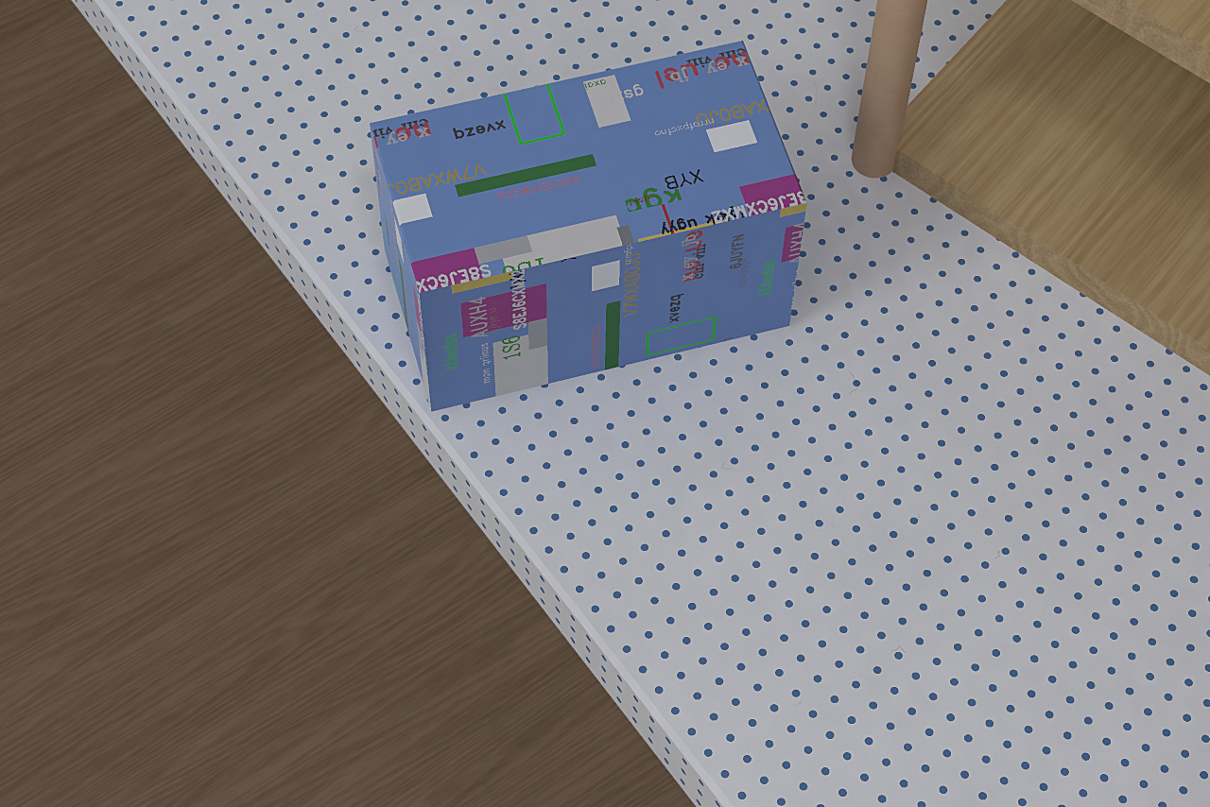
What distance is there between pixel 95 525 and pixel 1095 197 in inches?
44.91

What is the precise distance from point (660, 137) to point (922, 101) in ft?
0.42

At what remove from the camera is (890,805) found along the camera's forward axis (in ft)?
2.48

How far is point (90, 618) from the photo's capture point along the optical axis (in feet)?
5.92

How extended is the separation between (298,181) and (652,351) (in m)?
0.14

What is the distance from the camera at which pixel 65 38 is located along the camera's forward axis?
2068 millimetres

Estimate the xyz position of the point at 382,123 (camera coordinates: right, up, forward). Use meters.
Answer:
(-0.071, 0.089, 0.790)

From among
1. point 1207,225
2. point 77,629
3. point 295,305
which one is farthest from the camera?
point 295,305

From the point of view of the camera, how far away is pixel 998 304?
846mm

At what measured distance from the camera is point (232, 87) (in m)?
0.89

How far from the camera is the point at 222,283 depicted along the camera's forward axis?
1949mm

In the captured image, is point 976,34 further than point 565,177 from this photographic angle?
Yes

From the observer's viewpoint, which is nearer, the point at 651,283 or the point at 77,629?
the point at 651,283

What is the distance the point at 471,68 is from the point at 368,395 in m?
1.02

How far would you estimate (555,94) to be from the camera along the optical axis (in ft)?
2.61

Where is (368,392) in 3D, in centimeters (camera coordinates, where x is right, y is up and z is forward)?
(-18.1, 0.8, 190.1)

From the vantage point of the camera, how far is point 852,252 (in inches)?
33.72
